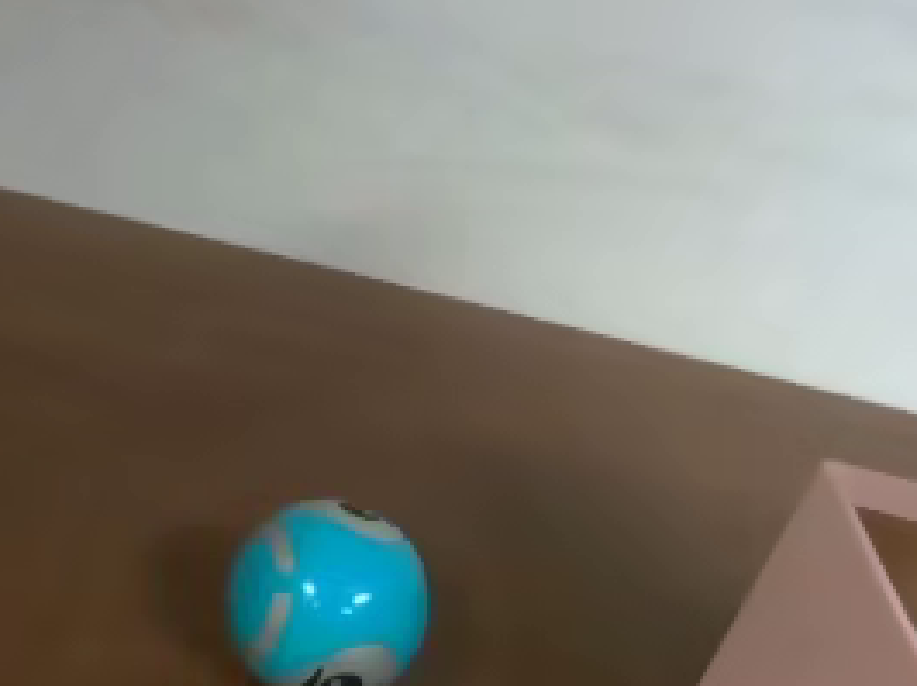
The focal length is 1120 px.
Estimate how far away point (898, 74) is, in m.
0.555
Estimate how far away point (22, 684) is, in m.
0.322
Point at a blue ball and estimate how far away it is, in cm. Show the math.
Location: (329, 567)
Edges: (232, 601), (425, 601)
Size in pixels = 425 - 232 = 193 px
True size: about 5.5 cm
Depth = focal length * true size / size in pixels = 1120 * 5.5 / 193 = 31.9 cm
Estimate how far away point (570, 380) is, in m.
0.577
